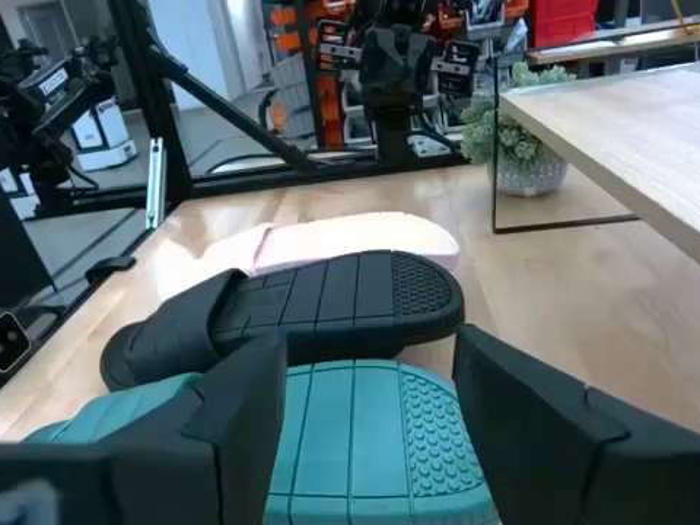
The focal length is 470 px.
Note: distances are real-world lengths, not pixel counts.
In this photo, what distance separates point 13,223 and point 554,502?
299.7 centimetres

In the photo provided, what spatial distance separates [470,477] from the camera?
19.8 centimetres

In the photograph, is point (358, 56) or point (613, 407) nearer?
point (613, 407)

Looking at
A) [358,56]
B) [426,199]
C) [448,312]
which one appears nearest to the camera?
[448,312]

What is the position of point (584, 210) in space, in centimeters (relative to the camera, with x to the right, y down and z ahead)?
(25.6, -5.7, 52.9)

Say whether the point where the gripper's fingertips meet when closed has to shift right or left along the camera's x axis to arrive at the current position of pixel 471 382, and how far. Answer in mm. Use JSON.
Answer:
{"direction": "right", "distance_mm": 20}

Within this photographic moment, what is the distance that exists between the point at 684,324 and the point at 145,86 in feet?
2.350

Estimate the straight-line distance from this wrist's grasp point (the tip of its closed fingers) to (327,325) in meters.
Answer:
0.182

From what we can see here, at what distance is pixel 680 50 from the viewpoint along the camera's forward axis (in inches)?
79.96

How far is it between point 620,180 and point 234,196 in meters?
0.620

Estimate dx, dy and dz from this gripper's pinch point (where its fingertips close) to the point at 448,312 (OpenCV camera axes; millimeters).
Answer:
(56, 12, 181)

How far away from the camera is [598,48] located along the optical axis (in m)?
2.081

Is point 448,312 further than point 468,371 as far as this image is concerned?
Yes

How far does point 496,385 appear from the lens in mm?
84

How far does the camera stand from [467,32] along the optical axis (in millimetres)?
2076

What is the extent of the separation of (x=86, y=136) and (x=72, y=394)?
207.90 inches

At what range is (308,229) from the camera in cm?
44.8

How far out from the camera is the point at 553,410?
0.222 ft

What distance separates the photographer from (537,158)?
0.537m

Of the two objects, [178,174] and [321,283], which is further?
[178,174]

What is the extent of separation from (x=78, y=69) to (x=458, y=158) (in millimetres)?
684

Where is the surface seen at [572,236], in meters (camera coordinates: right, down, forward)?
(0.223, -0.026, 0.485)

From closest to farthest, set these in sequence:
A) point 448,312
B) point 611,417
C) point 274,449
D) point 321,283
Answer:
point 611,417, point 274,449, point 448,312, point 321,283

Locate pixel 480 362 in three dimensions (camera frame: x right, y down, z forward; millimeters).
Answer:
(24, 19, 90)

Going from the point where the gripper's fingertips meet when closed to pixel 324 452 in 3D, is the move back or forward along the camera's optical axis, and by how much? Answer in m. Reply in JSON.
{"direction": "forward", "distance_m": 0.103}

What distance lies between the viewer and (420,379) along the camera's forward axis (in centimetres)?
25.4

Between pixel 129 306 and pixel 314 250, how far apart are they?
22.1 cm
